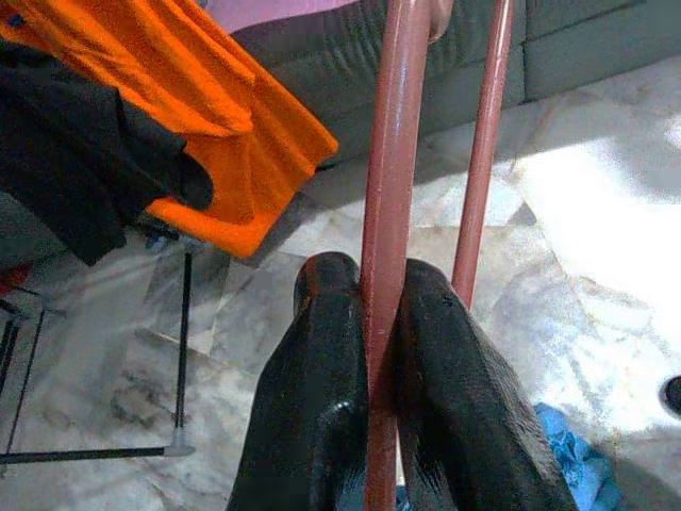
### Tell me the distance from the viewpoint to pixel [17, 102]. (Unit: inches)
17.5

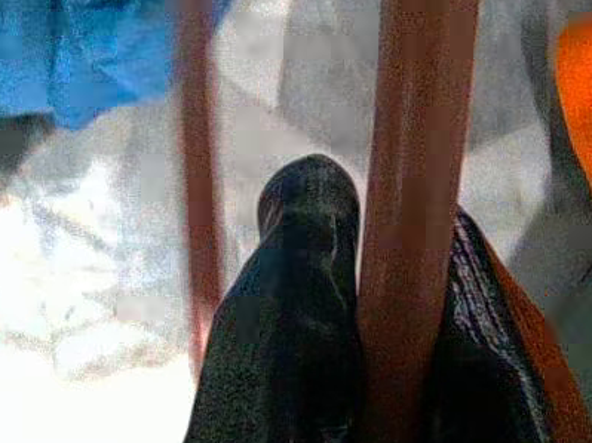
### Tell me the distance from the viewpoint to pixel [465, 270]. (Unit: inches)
2.8

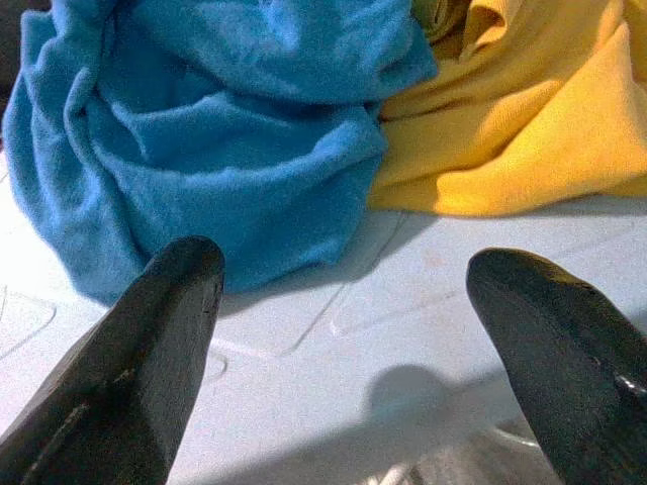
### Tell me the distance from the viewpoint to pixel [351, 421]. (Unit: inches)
4.8

